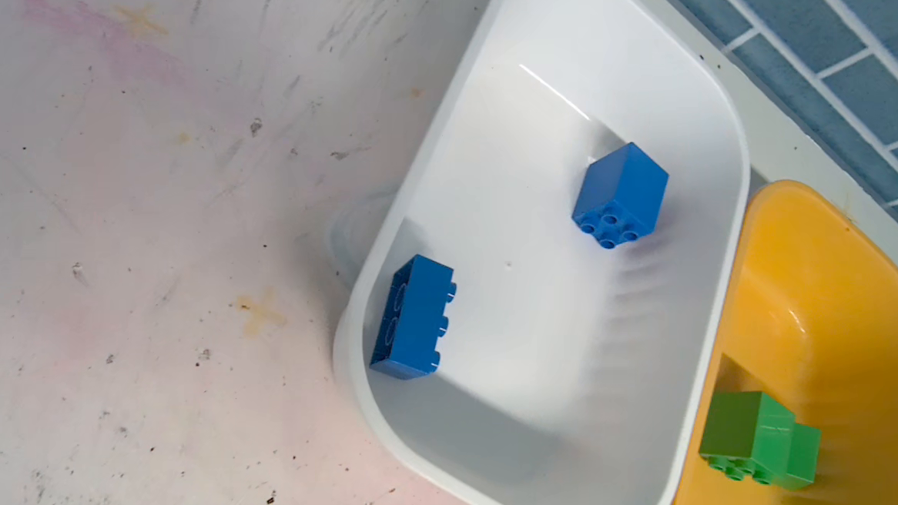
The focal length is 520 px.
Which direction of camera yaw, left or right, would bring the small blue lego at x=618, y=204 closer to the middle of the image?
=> right
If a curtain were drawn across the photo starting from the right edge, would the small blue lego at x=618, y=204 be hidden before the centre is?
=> yes
